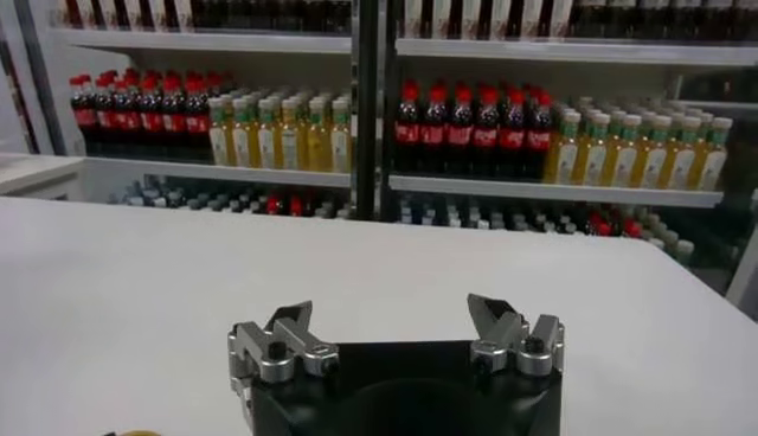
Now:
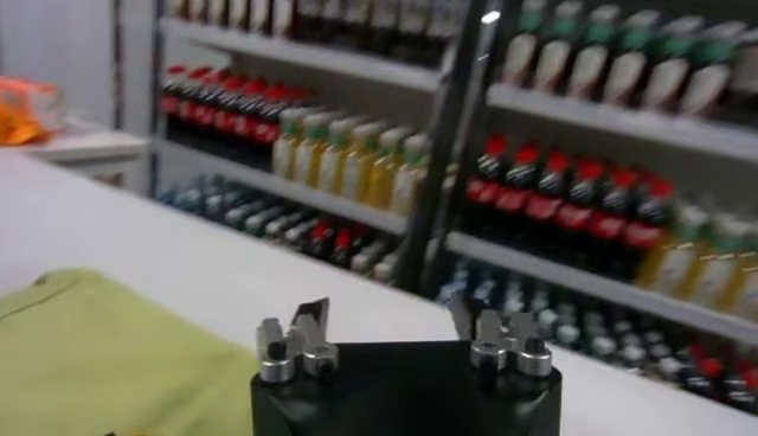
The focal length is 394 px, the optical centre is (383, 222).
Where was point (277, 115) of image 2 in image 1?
[204, 105]
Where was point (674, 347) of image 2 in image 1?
[578, 223]
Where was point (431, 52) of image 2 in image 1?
[336, 17]
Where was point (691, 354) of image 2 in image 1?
[590, 225]
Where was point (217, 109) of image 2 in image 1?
[138, 112]
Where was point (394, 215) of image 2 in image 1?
[338, 173]
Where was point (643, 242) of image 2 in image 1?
[542, 145]
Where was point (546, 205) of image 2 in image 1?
[462, 133]
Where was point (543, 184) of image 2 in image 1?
[456, 115]
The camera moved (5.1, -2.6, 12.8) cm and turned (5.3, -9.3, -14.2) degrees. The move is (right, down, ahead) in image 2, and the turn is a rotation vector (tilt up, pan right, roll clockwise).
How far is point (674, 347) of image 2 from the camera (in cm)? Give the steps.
Same point in image 1: (578, 223)
Lens distortion: small
Corrected for the turn = (578, 223) rotated by (-5.3, 9.3, 14.2) degrees = (656, 323)
Parallax in y = 323 - 347 = -24 px
Pixels from centre = 323 - 222 = 101 px
Depth = (focal length × move down - pixels from centre × move ahead) / parallax = (394 × (-2.6) - 101 × 12.8) / (-24) = (-1024.4 - 1292.8) / (-24) = -2317.2 / (-24) = 96.5 cm
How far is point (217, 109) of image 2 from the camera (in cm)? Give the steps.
Same point in image 1: (138, 112)
Lens distortion: small
Corrected for the turn = (138, 112) rotated by (-5.3, 9.3, 14.2) degrees = (249, 113)
Parallax in x = 249 - 217 = 32 px
Pixels from centre = 249 - 383 = -134 px
Depth = (focal length × move right - pixels from centre × move ahead) / parallax = (394 × 5.1 - (-134) × 12.8) / 32 = (2009.4 - (-1715.2)) / 32 = 3724.6 / 32 = 116.4 cm
